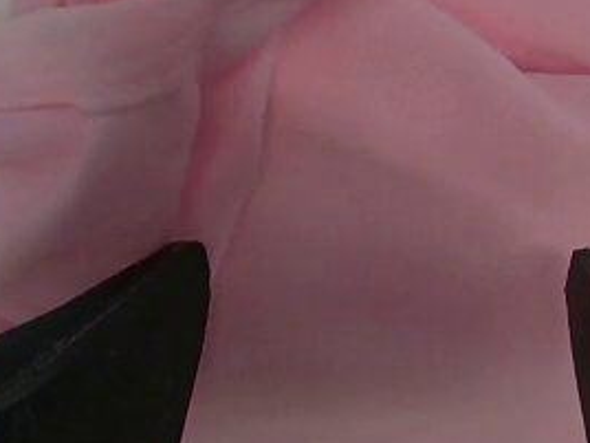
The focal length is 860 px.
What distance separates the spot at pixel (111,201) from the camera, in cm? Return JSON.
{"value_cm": 15.2}

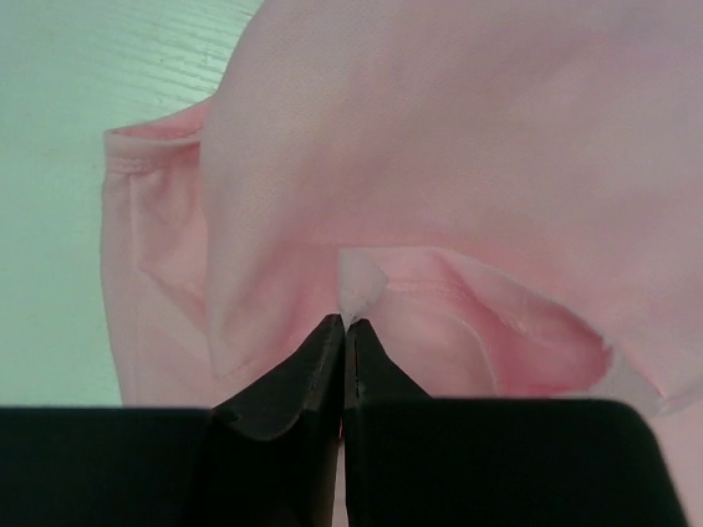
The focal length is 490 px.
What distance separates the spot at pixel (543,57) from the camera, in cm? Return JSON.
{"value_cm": 19.4}

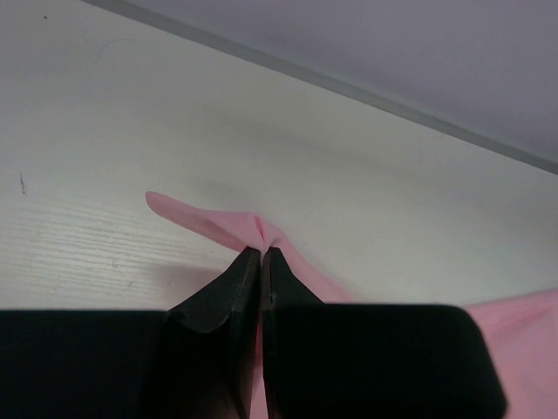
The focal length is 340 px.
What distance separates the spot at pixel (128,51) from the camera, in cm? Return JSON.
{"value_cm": 31.6}

